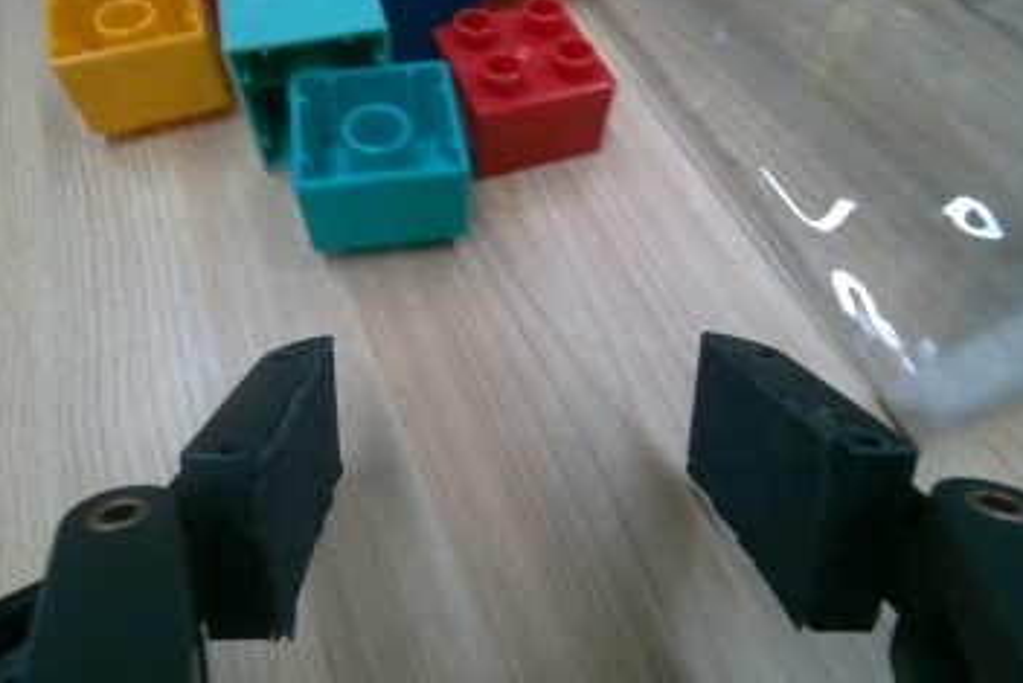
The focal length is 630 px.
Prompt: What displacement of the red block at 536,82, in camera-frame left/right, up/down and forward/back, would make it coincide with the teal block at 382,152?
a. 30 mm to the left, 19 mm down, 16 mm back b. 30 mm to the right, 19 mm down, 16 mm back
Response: a

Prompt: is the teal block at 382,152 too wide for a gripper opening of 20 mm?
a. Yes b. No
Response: a

